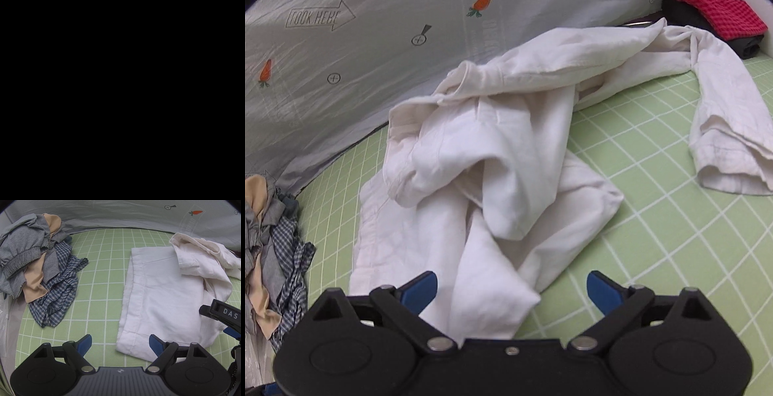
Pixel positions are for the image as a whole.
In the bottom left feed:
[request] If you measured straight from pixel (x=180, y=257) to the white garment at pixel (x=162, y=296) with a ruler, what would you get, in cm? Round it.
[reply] 10 centimeters
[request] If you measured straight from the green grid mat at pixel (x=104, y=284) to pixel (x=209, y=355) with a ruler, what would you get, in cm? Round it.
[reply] 25 centimeters
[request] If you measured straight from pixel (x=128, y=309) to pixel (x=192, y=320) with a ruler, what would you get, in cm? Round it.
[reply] 13 centimeters
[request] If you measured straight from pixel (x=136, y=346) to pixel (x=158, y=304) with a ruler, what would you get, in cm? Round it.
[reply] 10 centimeters
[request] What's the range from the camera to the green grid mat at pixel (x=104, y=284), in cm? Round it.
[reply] 26 centimeters
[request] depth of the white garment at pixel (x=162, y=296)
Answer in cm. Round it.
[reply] 22 centimeters
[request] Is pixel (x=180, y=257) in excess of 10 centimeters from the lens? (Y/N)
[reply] Y
